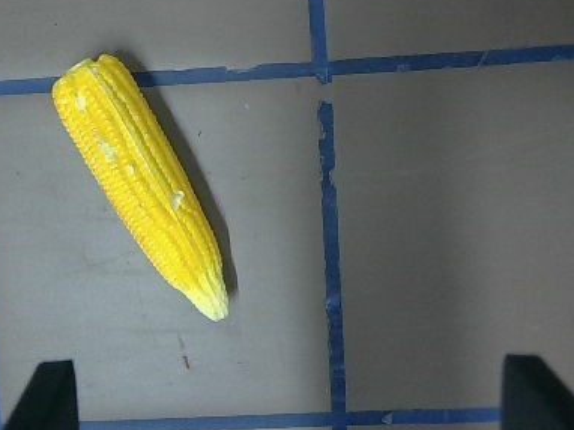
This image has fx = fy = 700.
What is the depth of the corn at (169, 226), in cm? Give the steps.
Real span ~ 18.4 cm
Opposite edges: (77, 65), (223, 318)
Span in pixels = sqrt((223 - 77)**2 + (318 - 65)**2) = 292 px
Depth = focal length * real span / span in pixels = 700 * 18.4 / 292 = 44.1 cm
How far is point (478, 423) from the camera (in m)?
0.468
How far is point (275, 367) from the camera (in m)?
0.473
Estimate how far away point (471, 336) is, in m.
0.464
